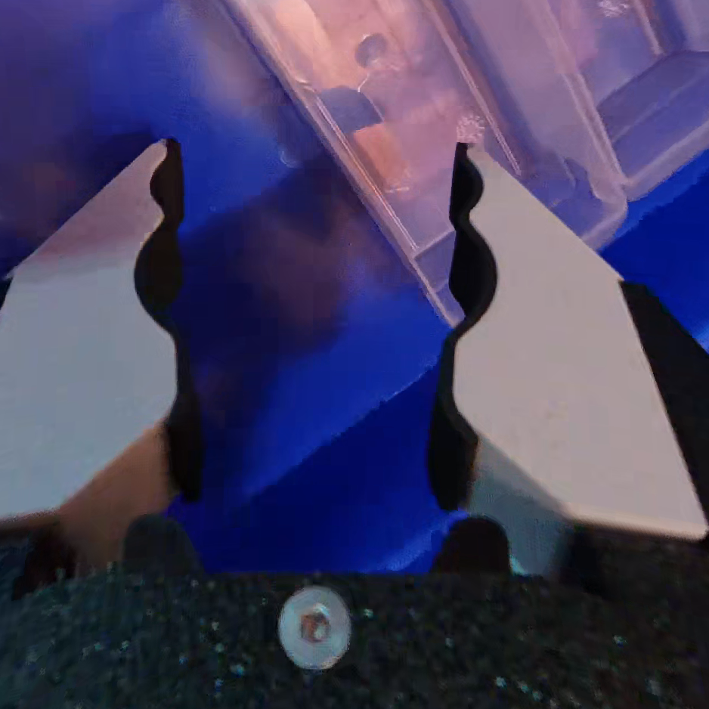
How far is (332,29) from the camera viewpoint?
0.151m

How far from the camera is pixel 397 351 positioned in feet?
0.696

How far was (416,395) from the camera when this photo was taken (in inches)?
8.47

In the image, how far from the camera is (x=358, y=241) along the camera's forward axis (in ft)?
0.616

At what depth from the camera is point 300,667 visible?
55 millimetres

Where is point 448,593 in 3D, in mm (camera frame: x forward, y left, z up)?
(59, -8, -19)

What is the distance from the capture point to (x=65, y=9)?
0.131m

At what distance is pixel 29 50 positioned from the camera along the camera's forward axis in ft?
0.439

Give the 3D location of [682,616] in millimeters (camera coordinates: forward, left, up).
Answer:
(63, -29, -22)

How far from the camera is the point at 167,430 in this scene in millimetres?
73

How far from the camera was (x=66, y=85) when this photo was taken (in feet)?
0.462
